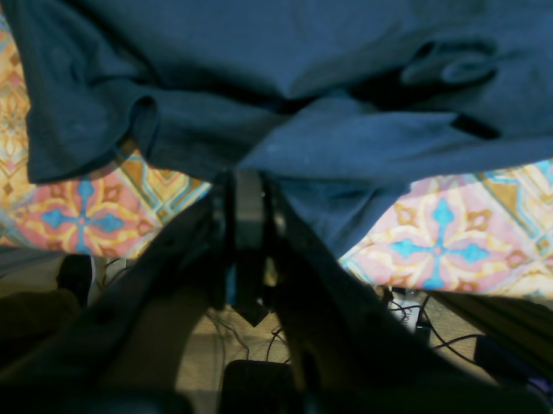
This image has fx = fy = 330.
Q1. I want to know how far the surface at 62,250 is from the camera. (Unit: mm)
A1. 225 millimeters or so.

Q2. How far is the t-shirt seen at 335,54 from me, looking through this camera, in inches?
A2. Somewhere near 8 inches.

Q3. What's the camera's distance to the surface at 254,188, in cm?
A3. Roughly 11 centimeters.

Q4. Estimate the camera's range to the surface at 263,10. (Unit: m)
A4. Around 0.20 meters.

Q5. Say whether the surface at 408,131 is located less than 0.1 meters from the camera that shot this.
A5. no

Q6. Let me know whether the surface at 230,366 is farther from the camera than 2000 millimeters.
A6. no

